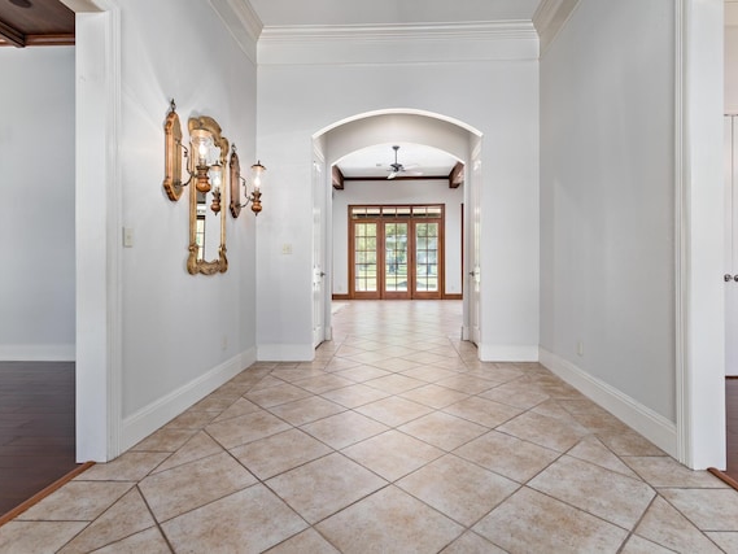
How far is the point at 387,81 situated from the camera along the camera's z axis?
4213 mm

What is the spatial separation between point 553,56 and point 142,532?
4.68 meters

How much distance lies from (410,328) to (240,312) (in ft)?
11.2

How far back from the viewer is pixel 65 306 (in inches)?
174

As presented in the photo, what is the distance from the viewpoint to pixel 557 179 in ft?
12.0

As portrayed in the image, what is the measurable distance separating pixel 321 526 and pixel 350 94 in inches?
158

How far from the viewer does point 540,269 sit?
4.12 m

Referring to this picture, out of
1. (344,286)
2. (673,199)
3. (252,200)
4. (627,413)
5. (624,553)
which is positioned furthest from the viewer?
(344,286)

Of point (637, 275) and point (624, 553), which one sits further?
point (637, 275)

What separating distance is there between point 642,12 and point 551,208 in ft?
5.74

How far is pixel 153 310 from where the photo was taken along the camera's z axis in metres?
2.59

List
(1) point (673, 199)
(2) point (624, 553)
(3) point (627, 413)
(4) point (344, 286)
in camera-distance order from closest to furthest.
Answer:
(2) point (624, 553) → (1) point (673, 199) → (3) point (627, 413) → (4) point (344, 286)

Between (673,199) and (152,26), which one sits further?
(152,26)

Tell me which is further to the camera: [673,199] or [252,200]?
[252,200]

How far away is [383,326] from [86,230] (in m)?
5.29

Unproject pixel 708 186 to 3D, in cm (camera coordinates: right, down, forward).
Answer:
(180, -48, 197)

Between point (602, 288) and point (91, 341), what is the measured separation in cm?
335

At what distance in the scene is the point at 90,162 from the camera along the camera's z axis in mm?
2157

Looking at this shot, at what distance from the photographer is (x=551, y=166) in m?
3.77

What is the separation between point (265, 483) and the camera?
1.91 m

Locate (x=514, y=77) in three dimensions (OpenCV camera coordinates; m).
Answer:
(1.57, -2.15, 4.10)

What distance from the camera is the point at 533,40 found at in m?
4.05

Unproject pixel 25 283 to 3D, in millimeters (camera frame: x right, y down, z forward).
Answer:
(-3745, 70, 4413)
